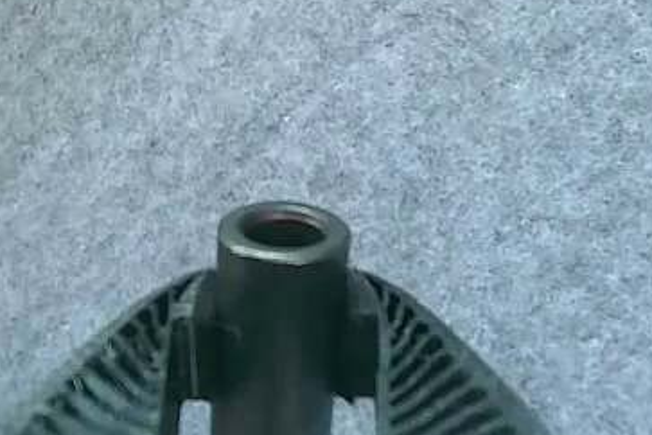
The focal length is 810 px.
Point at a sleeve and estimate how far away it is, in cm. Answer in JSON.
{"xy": [279, 338], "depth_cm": 11.0}
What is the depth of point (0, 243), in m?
0.225
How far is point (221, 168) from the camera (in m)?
0.210
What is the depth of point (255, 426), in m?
0.115
